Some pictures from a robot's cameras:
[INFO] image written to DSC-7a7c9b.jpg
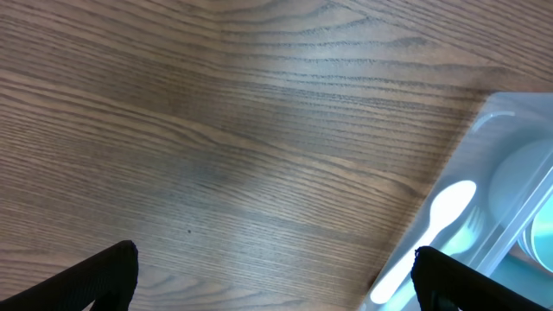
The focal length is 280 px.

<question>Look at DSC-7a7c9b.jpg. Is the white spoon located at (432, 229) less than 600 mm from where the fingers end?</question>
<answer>yes</answer>
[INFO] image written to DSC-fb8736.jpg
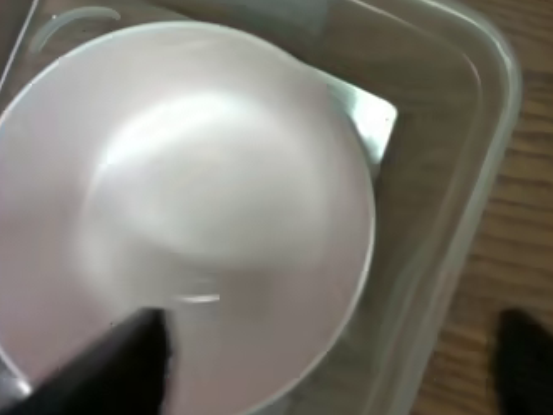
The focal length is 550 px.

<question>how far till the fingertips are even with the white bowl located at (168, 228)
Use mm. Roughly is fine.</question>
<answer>~75 mm</answer>
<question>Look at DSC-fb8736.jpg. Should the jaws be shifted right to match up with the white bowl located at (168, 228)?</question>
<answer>no</answer>
